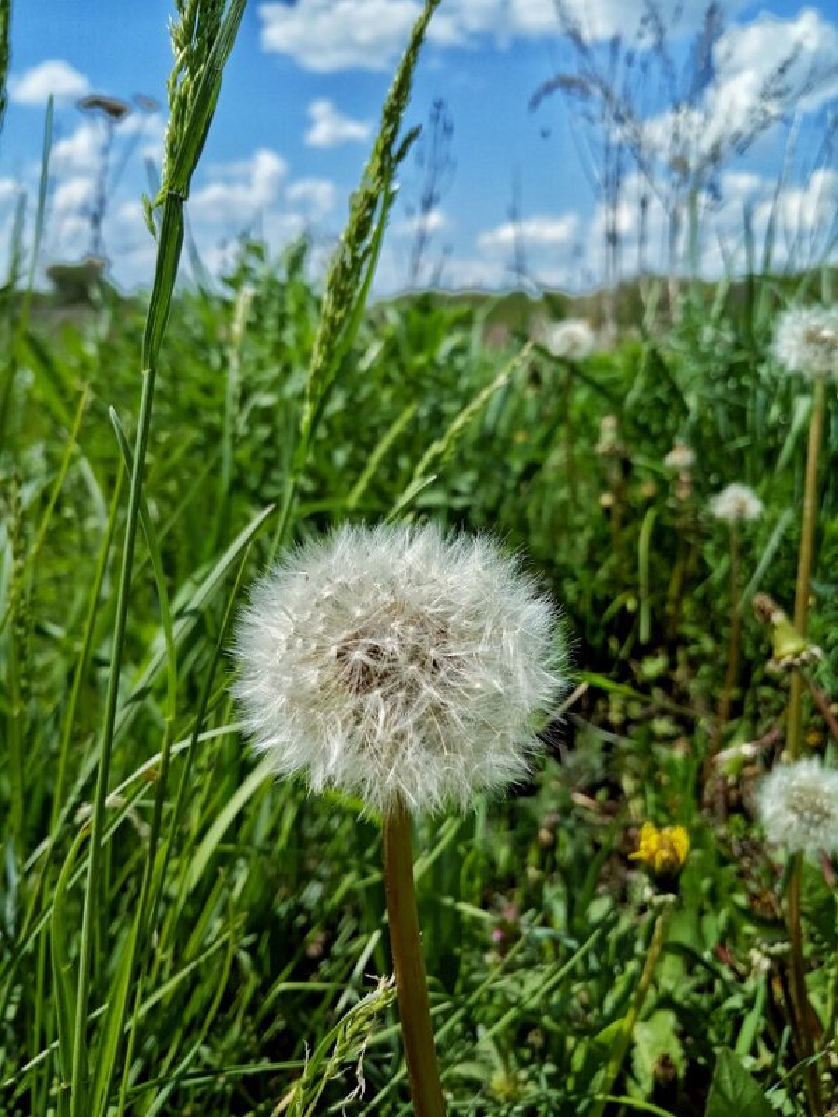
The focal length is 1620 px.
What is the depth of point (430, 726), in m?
0.221
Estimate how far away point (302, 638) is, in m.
0.227
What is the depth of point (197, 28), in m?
0.204
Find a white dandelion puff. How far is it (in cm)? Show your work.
Location: (397, 665)
Edge pixels: (235, 651), (559, 679)
Span in pixels = √((559 - 235)² + (679 - 651)²) = 325 px
True span ≈ 4.5 cm
Depth = focal length · true span / span in pixels = 1620 · 4.5 / 325 = 22.4 cm
